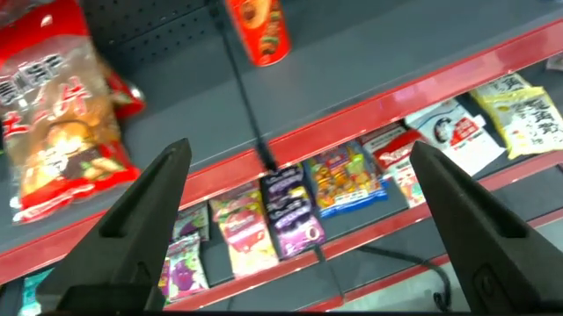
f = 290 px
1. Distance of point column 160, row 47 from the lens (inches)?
The range from the camera to point column 160, row 47 is 20.8 in.
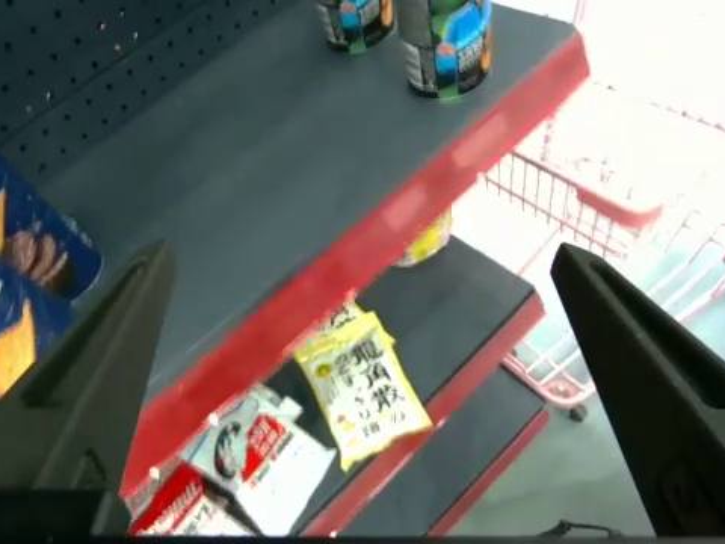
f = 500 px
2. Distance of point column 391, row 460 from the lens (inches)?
The range from the camera to point column 391, row 460 is 27.1 in.
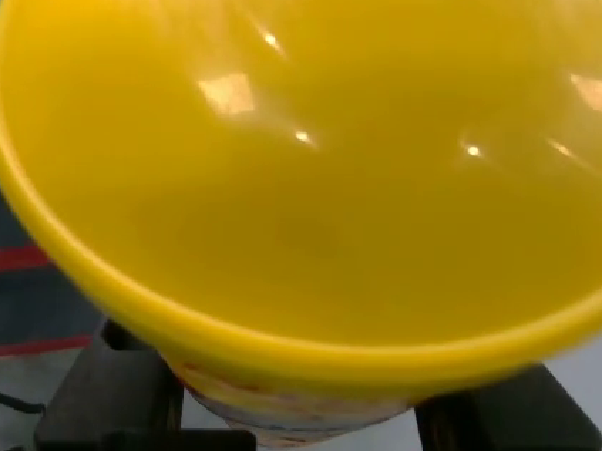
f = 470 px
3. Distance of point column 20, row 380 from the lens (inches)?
The range from the camera to point column 20, row 380 is 42.4 in.
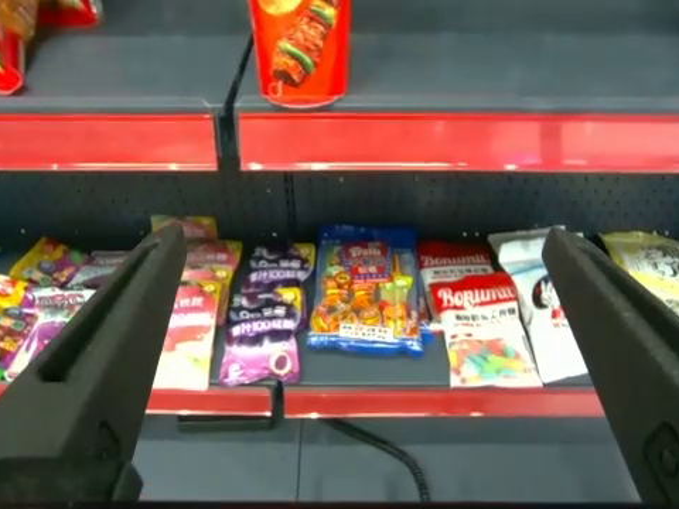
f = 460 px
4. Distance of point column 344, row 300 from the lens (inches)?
The range from the camera to point column 344, row 300 is 26.9 in.
